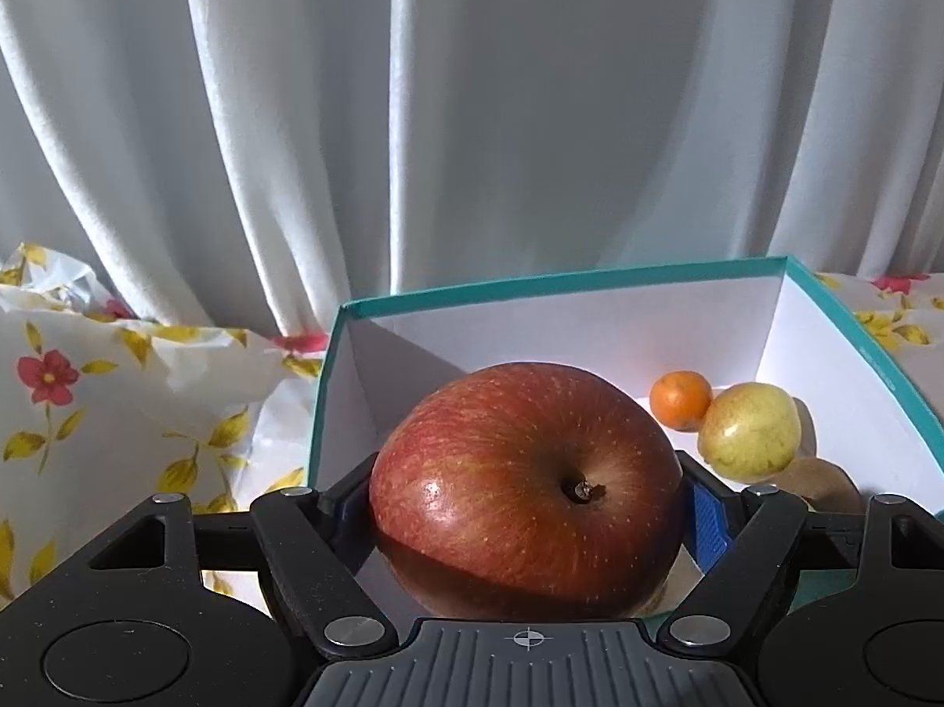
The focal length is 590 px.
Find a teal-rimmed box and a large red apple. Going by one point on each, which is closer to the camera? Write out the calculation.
Teal-rimmed box: pixel (736, 320), depth ≈ 37.4 cm
Large red apple: pixel (526, 493), depth ≈ 9.8 cm
Depths: 9.8 < 37.4
Answer: large red apple
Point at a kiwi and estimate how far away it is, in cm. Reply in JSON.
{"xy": [814, 479], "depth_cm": 29.6}
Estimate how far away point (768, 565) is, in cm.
7.2
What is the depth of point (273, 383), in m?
0.399
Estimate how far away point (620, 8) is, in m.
0.361
